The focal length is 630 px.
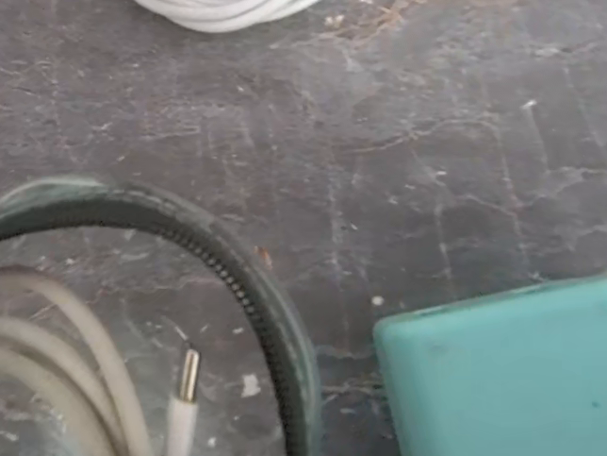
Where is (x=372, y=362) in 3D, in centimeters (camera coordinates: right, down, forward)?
(1.2, 2.6, 14.6)

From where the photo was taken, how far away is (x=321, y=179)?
14.8cm

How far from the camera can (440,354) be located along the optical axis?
0.121 meters

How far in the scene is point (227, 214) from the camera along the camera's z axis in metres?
0.147

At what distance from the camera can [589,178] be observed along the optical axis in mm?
149

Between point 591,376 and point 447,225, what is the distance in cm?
3.8

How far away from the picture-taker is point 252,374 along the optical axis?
5.70 inches

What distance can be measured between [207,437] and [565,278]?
7.9 centimetres

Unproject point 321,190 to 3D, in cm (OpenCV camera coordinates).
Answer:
(0.3, -0.8, 14.8)

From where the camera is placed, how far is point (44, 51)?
0.148 meters

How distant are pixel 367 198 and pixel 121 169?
0.056 m

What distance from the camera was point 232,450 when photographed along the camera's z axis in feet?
0.472

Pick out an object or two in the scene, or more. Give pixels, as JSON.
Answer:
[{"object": "clear pouch", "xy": [254, 300]}, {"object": "grey-white cable coil", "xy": [18, 326]}]

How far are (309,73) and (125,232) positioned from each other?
55 mm

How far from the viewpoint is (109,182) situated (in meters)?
0.146
